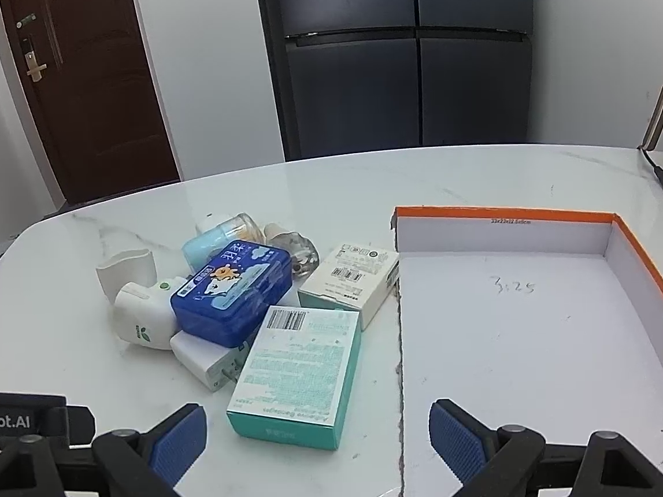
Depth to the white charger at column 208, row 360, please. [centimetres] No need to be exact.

30 centimetres

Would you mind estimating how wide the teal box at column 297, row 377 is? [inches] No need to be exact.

3 inches

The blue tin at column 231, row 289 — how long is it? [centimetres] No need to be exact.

10 centimetres

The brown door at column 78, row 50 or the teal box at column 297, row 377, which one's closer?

the teal box

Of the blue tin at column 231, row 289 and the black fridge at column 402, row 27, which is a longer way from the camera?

the black fridge

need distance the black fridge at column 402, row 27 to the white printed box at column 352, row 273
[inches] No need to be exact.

44 inches

